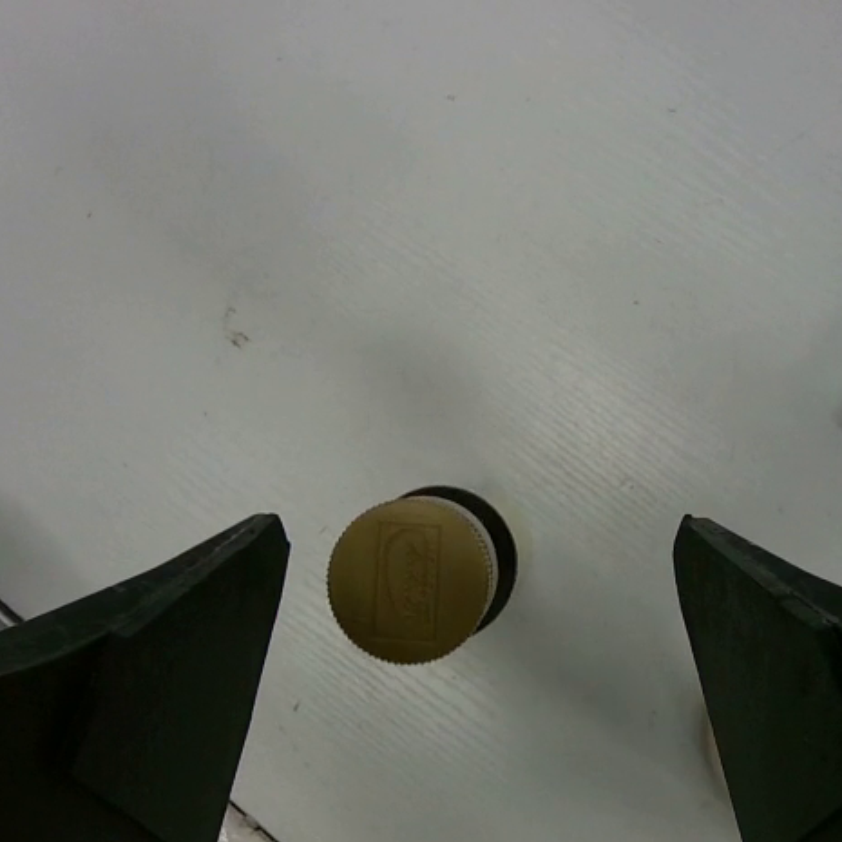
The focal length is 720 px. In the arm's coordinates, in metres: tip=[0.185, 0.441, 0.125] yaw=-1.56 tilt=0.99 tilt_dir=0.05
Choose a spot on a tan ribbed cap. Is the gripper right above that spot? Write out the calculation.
Tan ribbed cap: at (410, 580)
Spot straight below the gripper: (475, 531)
Error right in the picture ≈ -0.008 m
Error up in the picture ≈ -0.008 m
Picture right, in the arm's axes = (cos(yaw), sin(yaw)) = (cos(-1.56), sin(-1.56)) = (0.011, -1.000)
Picture up, in the arm's axes = (-sin(yaw), cos(yaw)) = (1.000, 0.011)
Move = error right × picture right + error up × picture up = -0.008 × (0.011, -1.000) + (-0.008) × (1.000, 0.011) = (-0.008, 0.008) m
New position = tip + move = (0.185, 0.441) + (-0.008, 0.008) = (0.177, 0.449) m
Distance to move = √((-0.008)² + 0.008²) = 0.011 m
Lined up (within 0.02 m)? 0.011 < 0.02, so yes
